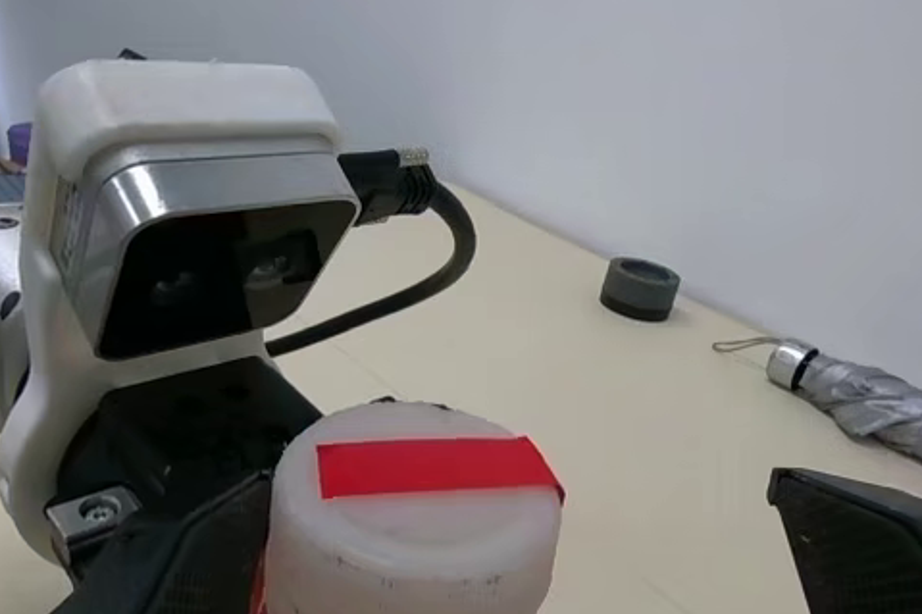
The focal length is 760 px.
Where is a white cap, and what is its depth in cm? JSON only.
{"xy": [407, 595], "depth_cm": 9.6}
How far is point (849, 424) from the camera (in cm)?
54.2
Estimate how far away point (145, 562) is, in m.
0.071
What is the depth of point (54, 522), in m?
0.145
